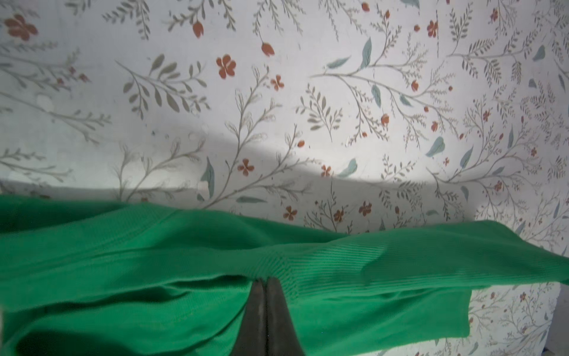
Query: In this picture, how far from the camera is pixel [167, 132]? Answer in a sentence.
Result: Judging by eye, pixel [167, 132] is 6.2 inches from the camera.
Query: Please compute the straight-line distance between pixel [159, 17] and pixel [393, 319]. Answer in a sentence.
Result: The 3D distance between pixel [159, 17] and pixel [393, 319] comes to 14.8 inches.
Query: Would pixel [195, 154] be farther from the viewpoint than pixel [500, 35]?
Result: No.
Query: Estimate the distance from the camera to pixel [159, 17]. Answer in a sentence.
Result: Looking through the camera, pixel [159, 17] is about 5.7 inches away.
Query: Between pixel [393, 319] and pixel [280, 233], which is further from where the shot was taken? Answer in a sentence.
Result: Of pixel [280, 233] and pixel [393, 319], the camera is farther from pixel [393, 319].
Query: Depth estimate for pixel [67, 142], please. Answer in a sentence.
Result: From the viewpoint of this photo, pixel [67, 142] is 5.5 inches away.
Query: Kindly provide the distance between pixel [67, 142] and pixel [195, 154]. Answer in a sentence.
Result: The actual distance between pixel [67, 142] and pixel [195, 154] is close to 3.3 inches.
